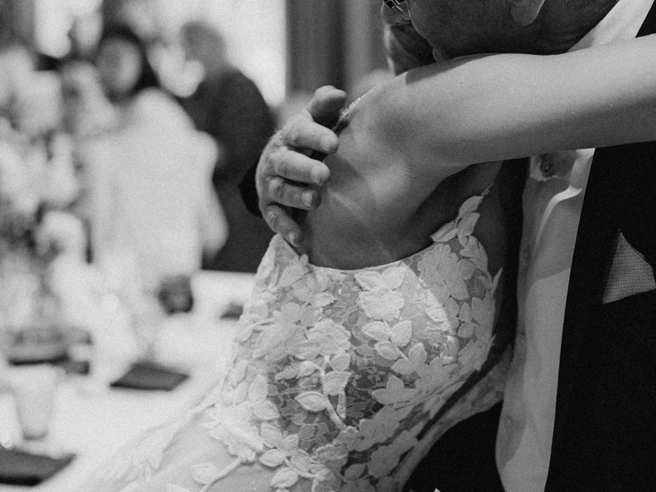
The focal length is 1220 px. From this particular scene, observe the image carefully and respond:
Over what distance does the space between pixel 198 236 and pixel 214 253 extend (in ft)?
0.36

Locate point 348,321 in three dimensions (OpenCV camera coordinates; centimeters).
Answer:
(2, 8, 123)

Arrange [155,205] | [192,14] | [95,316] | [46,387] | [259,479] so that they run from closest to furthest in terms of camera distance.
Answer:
[259,479]
[46,387]
[95,316]
[155,205]
[192,14]

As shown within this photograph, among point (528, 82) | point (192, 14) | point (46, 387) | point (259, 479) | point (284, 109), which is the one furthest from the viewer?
point (192, 14)

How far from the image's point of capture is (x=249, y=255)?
441cm

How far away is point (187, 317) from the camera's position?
10.8ft

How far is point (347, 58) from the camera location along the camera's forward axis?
711cm

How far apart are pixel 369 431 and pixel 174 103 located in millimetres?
4103

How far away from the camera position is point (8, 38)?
28.0 feet

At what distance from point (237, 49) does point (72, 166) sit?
14.0 ft

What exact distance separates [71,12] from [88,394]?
30.8 feet

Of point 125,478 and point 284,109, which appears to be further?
point 284,109

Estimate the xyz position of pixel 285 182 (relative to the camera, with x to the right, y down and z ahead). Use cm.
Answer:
(-4, -7, 125)

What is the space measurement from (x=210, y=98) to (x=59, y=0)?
669 cm

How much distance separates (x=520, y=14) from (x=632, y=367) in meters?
0.34

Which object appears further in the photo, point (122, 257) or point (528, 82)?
point (122, 257)

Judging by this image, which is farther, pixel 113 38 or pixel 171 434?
pixel 113 38

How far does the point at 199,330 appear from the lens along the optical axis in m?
3.17

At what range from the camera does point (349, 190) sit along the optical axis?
1219 millimetres

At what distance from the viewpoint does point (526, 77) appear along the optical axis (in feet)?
3.53

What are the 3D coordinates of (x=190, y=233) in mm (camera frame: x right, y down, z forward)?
(-502, -48, 4480)

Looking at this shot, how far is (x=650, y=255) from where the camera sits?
1135 millimetres

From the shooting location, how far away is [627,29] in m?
1.17
